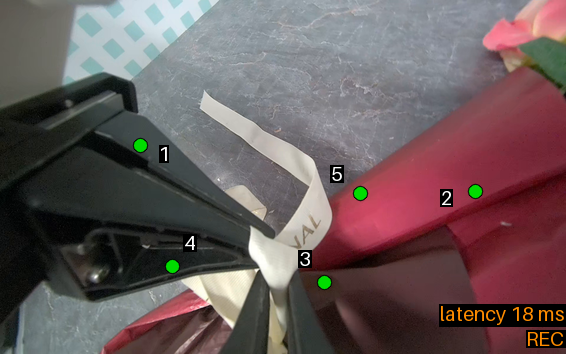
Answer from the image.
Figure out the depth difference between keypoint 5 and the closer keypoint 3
2.1cm
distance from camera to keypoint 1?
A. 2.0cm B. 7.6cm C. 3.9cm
B
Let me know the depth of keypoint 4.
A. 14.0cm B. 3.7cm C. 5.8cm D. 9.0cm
D
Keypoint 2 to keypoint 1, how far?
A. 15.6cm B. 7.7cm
A
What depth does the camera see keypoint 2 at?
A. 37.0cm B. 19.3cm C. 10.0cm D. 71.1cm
C
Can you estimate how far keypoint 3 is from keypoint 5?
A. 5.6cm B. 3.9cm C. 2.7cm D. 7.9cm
A
